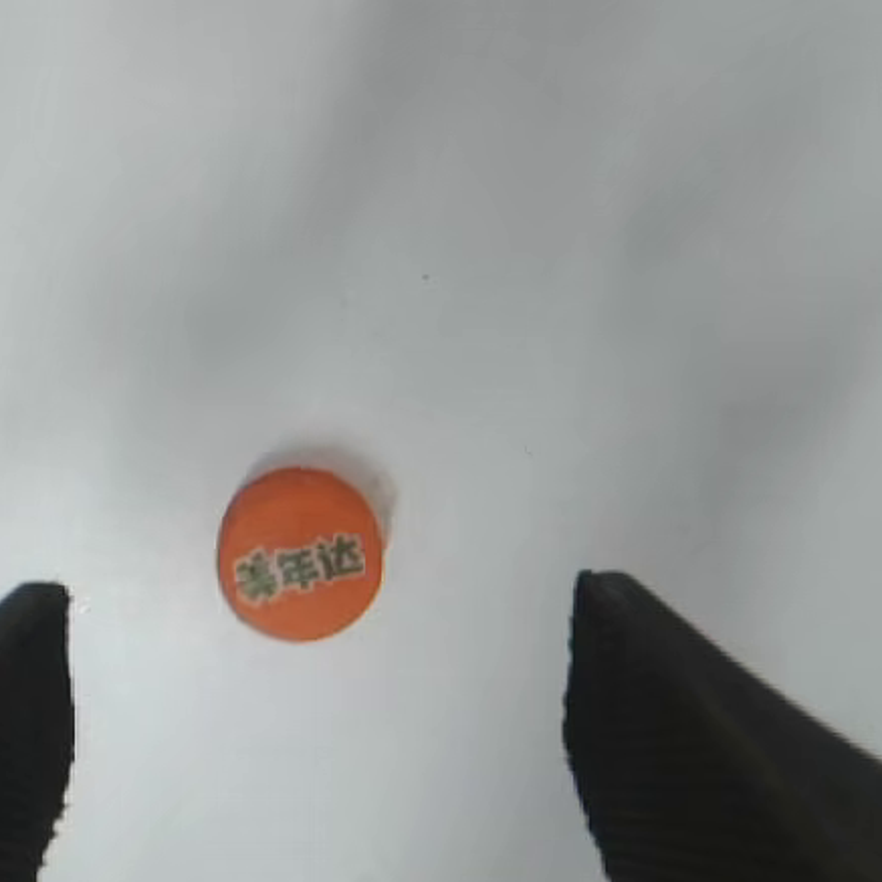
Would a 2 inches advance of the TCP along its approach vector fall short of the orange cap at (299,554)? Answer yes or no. No.
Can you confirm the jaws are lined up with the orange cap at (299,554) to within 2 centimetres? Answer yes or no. Yes.
